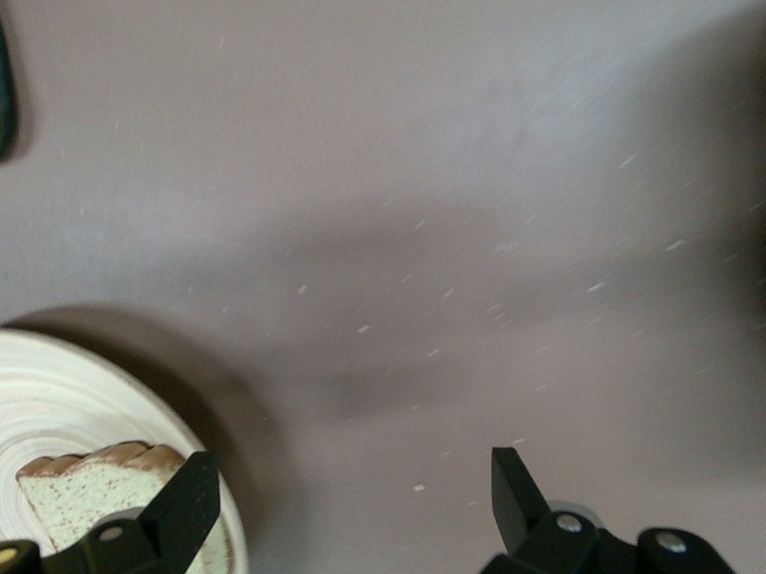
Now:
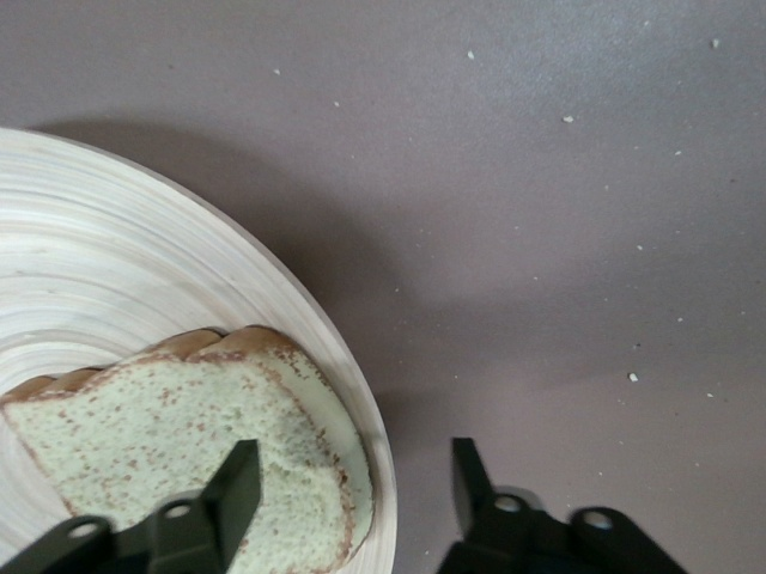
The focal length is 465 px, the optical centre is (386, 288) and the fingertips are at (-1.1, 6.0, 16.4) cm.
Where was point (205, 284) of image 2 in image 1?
[138, 418]
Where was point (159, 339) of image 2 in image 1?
[113, 442]
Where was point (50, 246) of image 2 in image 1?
[52, 387]
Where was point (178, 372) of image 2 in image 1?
[117, 471]
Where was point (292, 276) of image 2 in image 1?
[181, 425]
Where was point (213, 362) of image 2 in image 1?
[135, 469]
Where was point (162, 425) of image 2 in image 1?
[108, 500]
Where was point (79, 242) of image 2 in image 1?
[68, 387]
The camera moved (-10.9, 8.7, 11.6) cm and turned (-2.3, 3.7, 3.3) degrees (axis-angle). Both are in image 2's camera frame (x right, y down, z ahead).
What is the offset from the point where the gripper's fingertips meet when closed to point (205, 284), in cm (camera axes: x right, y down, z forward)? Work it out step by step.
Same point in image 1: (138, 418)
Lens distortion: small
Corrected for the turn = (138, 418) rotated by (2.3, -3.7, -3.3) degrees = (109, 418)
Parallax in y = 418 - 284 = 134 px
Pixels from centre = 418 - 288 = 130 px
Depth = (focal length · move down - pixels from centre · move ahead) / parallax = (465 · 8.7 - 130 · 11.6) / 134 = (4045.5 - 1508) / 134 = 2537.5 / 134 = 18.9 cm
Right of the camera = (x - centre x) · depth / focal length = (205 - 386) · 18.9 / 465 = -7.4 cm
Down from the camera = (y - centre y) · depth / focal length = (284 - 288) · 18.9 / 465 = -0.2 cm
From the fingertips = (right, down, depth) - fingertips = (-7.4, -0.2, 18.9) - (-1.1, 6.0, 16.4) = (-6.3, -6.2, 2.5) cm
Would the fingertips close on that exact spot? no
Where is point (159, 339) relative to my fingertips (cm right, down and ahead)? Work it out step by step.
Same point in image 1: (113, 442)
Lens distortion: small
Corrected for the turn = (113, 442) rotated by (2.3, -3.7, -3.3) degrees = (84, 444)
Parallax in y = 444 - 339 = 105 px
Pixels from centre = 444 - 288 = 156 px
Depth = (focal length · move down - pixels from centre · move ahead) / parallax = (465 · 8.7 - 156 · 11.6) / 105 = (4045.5 - 1809.6) / 105 = 2235.9 / 105 = 21.3 cm
Right of the camera = (x - centre x) · depth / focal length = (159 - 386) · 21.3 / 465 = -10.4 cm
Down from the camera = (y - centre y) · depth / focal length = (339 - 288) · 21.3 / 465 = 2.3 cm
From the fingertips = (right, down, depth) - fingertips = (-10.4, 2.3, 21.3) - (-1.1, 6.0, 16.4) = (-9.3, -3.7, 4.9) cm
Would the fingertips close on that exact spot? no
